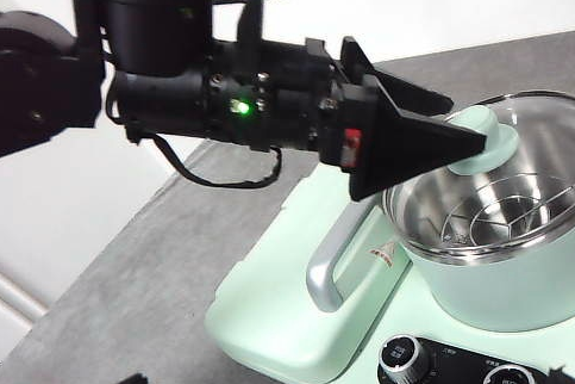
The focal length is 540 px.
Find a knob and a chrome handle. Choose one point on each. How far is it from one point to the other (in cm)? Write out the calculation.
Knob: pixel (404, 358), depth: about 38.9 cm
Chrome handle: pixel (319, 277), depth: about 42.0 cm
Difference across the image: about 8.5 cm
Depth difference = 42.0 - 38.9 = 3.1 cm
Total distance = sqrt(difference across the image^2 + depth difference^2) = sqrt(8.5^2 + 3.1^2) = 9.0 cm
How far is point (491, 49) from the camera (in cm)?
75.3
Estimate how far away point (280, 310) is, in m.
0.47
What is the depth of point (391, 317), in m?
0.44
